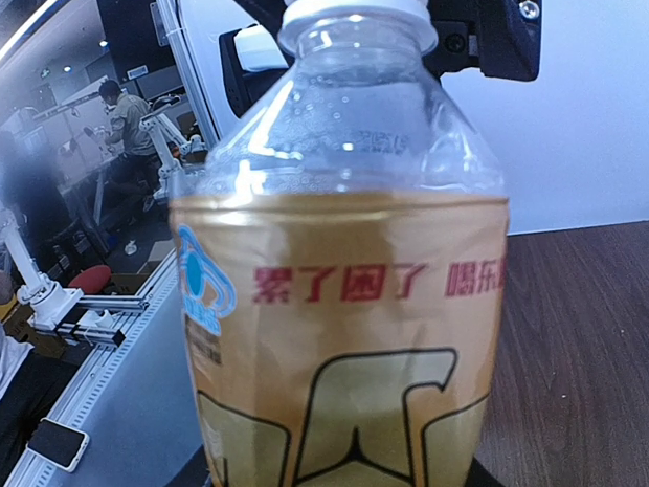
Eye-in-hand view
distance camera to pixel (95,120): 306 cm
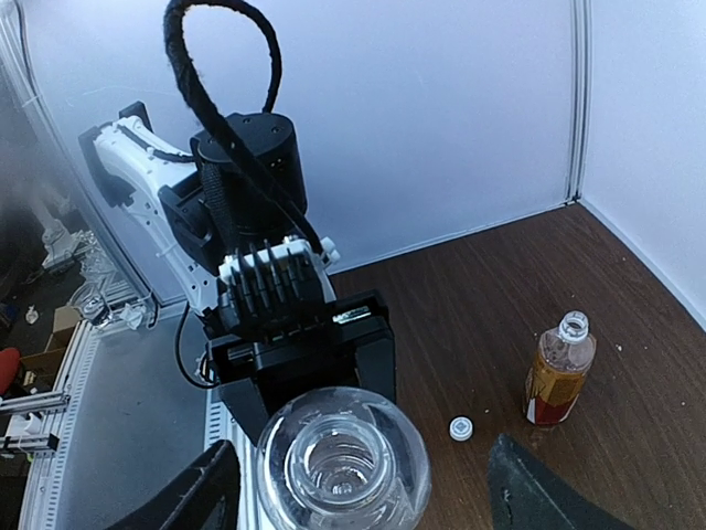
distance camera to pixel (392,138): 65 cm
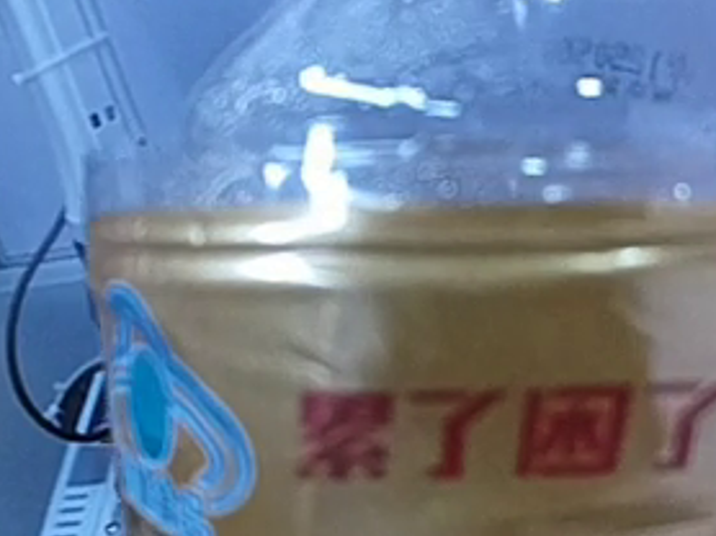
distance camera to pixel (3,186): 75 cm
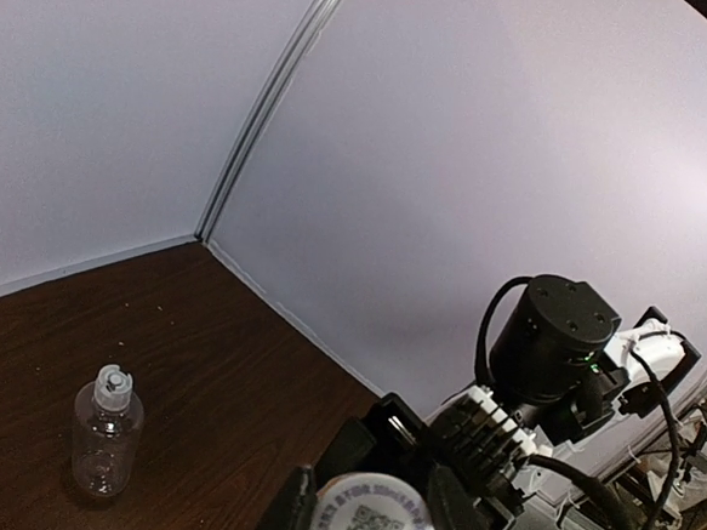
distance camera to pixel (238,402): 57 cm
